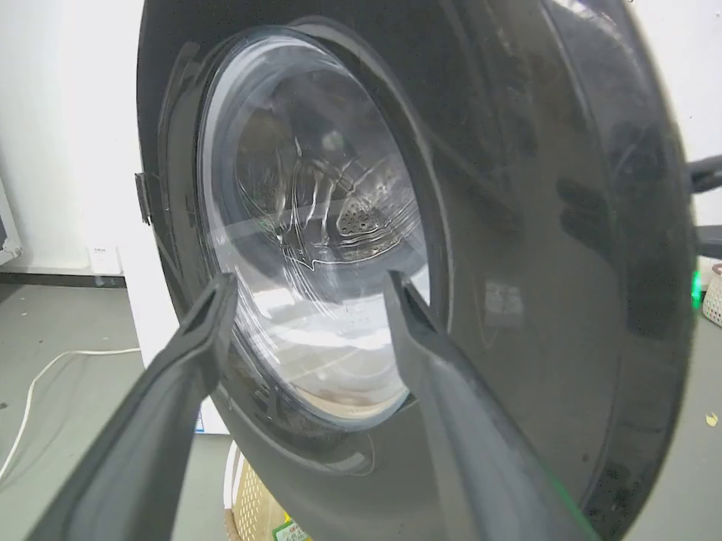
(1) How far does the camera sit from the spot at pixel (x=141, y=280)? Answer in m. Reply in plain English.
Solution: From the lens, the spot at pixel (x=141, y=280) is about 0.486 m away.
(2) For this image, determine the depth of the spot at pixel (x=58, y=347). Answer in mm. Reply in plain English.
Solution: Seen from the camera, the spot at pixel (x=58, y=347) lies at a depth of 839 mm.
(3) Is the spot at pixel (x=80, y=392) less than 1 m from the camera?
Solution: yes
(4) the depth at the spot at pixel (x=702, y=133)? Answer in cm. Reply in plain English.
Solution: In camera coordinates, the spot at pixel (x=702, y=133) has a depth of 101.3 cm.
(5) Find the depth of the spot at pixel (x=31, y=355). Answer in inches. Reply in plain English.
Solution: From where the picture was taken, the spot at pixel (x=31, y=355) is about 31.8 in away.
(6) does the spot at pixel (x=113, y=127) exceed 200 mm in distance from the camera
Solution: yes
